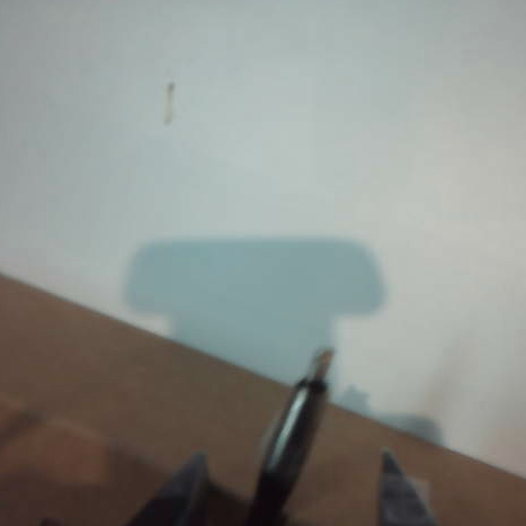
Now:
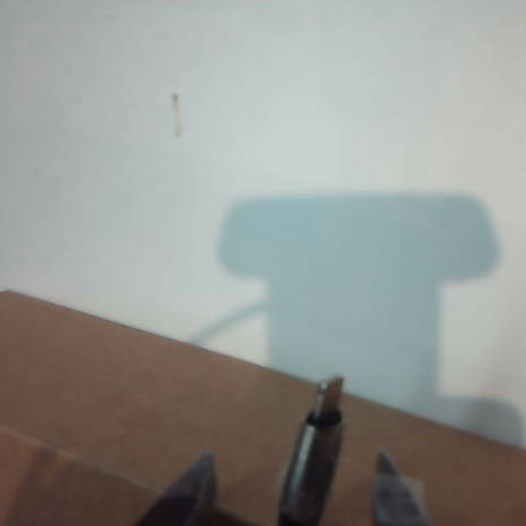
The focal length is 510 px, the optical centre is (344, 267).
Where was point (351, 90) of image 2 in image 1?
[343, 112]
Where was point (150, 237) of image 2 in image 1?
[118, 216]
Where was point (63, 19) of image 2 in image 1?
out of view
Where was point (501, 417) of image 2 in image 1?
[438, 421]
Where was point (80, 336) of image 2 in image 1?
[28, 305]
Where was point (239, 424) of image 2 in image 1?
[203, 402]
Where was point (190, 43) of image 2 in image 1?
[195, 41]
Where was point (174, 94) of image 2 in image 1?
[169, 84]
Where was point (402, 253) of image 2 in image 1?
[369, 264]
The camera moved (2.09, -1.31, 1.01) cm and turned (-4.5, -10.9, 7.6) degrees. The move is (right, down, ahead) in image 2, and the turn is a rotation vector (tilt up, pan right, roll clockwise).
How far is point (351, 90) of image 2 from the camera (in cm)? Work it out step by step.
Same point in image 1: (343, 112)
Lens distortion: small
Corrected for the turn = (343, 112) rotated by (4.5, 10.9, -7.6) degrees = (418, 59)
Disparity in x = 418 - 351 = 67 px
Pixels from centre = 418 - 344 = 74 px
Depth = (focal length * move right - pixels from centre * move ahead) / disparity = (510 * 2.09 - 74 * 1.01) / 67 = (1065.9 - 74.74) / 67 = 991.16 / 67 = 14.8 cm
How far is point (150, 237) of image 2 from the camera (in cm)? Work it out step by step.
Same point in image 1: (118, 216)
Lens distortion: small
Corrected for the turn = (118, 216) rotated by (4.5, 10.9, -7.6) degrees = (218, 202)
Disparity in x = 218 - 150 = 68 px
Pixels from centre = 218 - 344 = -126 px
Depth = (focal length * move right - pixels from centre * move ahead) / disparity = (510 * 2.09 - (-126) * 1.01) / 68 = (1065.9 - (-127.26)) / 68 = 1193.16 / 68 = 17.5 cm
